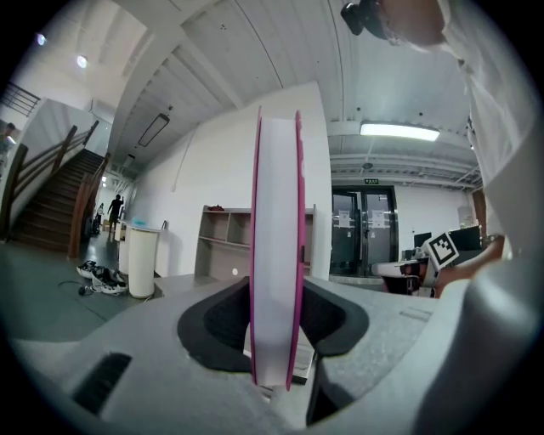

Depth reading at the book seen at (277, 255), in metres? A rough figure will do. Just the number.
0.08
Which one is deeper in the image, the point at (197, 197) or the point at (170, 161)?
point at (170, 161)
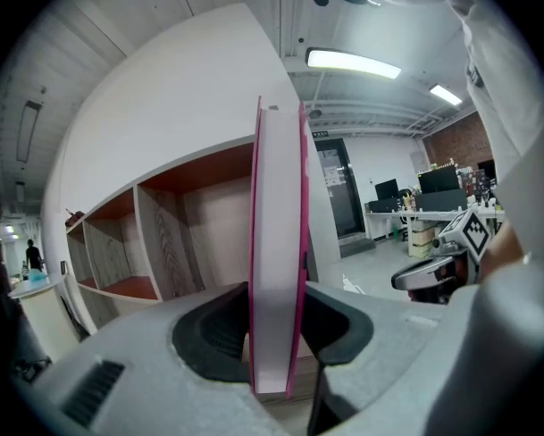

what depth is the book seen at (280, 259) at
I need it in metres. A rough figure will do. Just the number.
0.08
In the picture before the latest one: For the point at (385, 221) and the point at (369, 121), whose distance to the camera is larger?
point at (385, 221)
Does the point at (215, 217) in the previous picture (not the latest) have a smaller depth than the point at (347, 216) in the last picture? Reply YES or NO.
YES
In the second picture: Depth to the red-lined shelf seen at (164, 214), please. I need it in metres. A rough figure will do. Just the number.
0.22
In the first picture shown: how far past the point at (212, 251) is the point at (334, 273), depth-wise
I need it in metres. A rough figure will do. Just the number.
1.96
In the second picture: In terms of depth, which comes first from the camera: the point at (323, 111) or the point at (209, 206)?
point at (209, 206)
